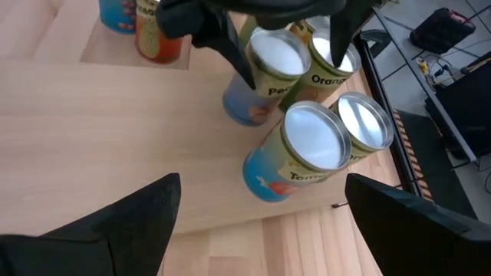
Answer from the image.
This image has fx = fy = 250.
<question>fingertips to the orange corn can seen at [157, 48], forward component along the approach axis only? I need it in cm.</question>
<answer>approx. 28.2 cm</answer>
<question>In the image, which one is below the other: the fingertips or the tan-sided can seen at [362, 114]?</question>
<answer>the fingertips</answer>
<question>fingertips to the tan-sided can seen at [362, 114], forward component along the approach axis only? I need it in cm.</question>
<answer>approx. 15.3 cm</answer>
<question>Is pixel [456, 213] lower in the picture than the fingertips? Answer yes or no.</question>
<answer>yes</answer>
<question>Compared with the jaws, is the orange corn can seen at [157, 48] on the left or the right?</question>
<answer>left</answer>
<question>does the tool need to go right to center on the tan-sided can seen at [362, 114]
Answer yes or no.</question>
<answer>yes</answer>
